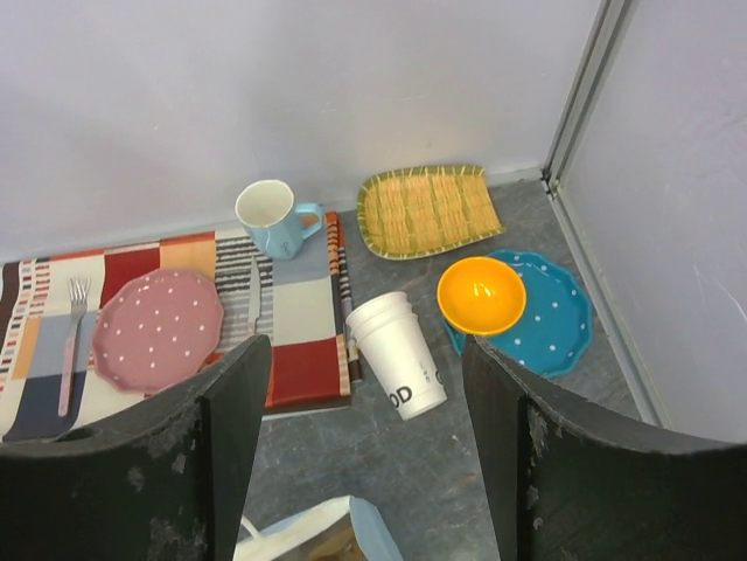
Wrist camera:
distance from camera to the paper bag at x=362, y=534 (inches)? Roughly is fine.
12 in from the camera.
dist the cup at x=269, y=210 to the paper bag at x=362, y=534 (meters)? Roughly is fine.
Close to 0.47 m.
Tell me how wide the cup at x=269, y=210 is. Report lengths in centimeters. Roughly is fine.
Something like 11 cm.
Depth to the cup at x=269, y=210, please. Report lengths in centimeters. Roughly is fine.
It's about 66 cm away.
